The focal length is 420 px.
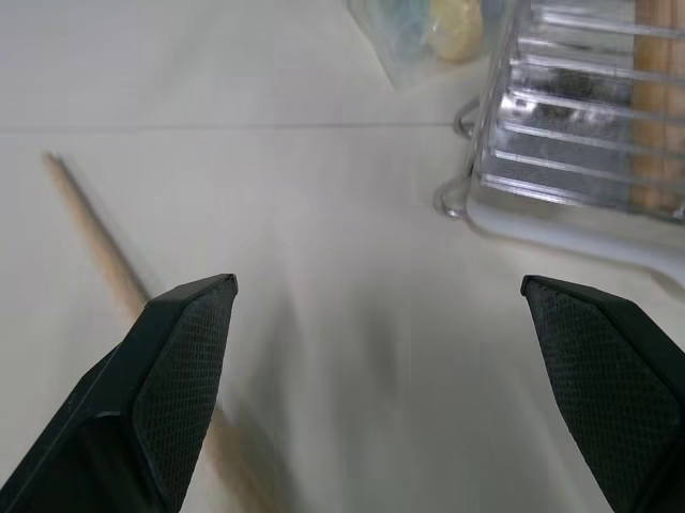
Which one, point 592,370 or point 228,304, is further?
point 228,304

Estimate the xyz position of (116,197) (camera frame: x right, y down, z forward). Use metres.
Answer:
(-0.095, -0.025, 0.178)

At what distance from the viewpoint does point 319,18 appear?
0.946 feet

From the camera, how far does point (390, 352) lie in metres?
0.137

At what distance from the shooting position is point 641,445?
0.206ft

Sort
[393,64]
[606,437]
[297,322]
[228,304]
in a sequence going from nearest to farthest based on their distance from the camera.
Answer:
[606,437]
[228,304]
[297,322]
[393,64]

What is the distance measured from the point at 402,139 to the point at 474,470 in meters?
0.148

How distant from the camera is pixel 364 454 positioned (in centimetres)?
11.8

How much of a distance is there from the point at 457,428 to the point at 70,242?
15.4 cm

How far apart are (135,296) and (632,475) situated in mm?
145

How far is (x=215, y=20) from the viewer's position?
0.936 feet

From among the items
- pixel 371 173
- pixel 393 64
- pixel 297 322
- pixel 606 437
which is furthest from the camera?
pixel 393 64

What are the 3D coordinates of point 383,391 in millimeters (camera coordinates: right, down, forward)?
(13, 41, 129)

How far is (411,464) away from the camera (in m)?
0.115

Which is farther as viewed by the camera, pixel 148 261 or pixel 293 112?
pixel 293 112

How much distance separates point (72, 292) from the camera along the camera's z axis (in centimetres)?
14.9

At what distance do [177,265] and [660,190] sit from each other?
175 mm

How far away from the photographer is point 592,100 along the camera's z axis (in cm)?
14.1

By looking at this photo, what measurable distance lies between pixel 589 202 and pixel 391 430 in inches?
4.33

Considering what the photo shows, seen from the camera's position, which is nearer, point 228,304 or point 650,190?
point 228,304

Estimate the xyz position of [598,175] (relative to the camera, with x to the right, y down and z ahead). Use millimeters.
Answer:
(92, -29, 151)

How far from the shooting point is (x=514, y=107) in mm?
151

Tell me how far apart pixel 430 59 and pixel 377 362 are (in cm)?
18.6
